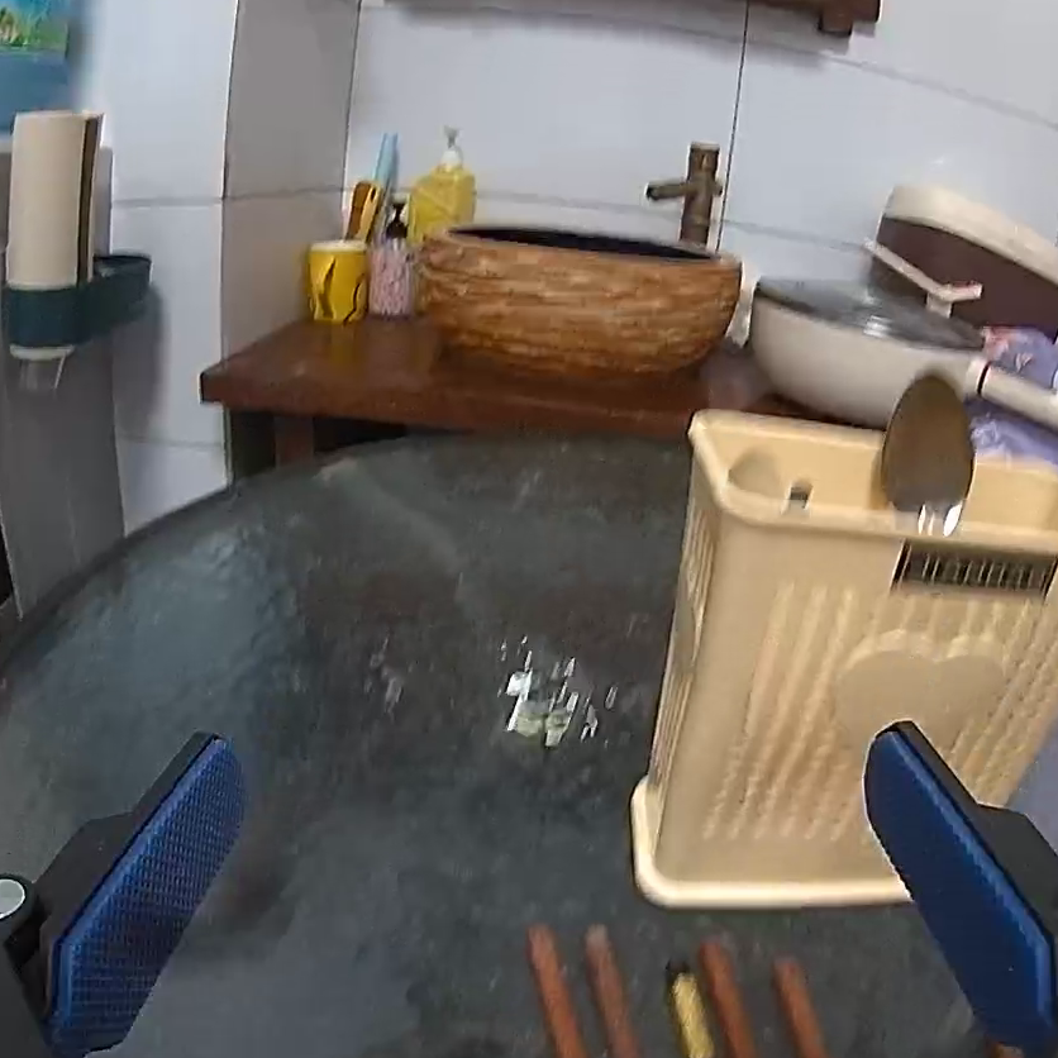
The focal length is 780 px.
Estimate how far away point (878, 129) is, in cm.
102.6
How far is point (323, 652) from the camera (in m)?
0.364
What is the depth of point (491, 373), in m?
0.836
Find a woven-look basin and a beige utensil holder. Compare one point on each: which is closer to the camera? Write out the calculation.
Woven-look basin: pixel (541, 301), depth ≈ 75.9 cm
Beige utensil holder: pixel (821, 628), depth ≈ 19.5 cm
Depths: 19.5 < 75.9
Closer: beige utensil holder
